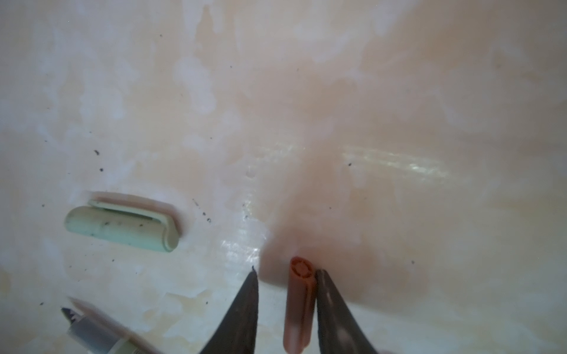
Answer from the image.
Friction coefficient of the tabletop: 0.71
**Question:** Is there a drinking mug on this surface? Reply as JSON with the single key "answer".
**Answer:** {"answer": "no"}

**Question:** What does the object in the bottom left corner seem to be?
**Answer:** A pen or marker

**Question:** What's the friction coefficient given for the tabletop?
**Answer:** 0.71

**Question:** What's the camera depth reading for the spot at pixel <300, 291>? [inches] No need to be exact.
**Answer:** Somewhere near 4 in.

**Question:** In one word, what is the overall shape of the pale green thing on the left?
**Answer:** Cylindrical

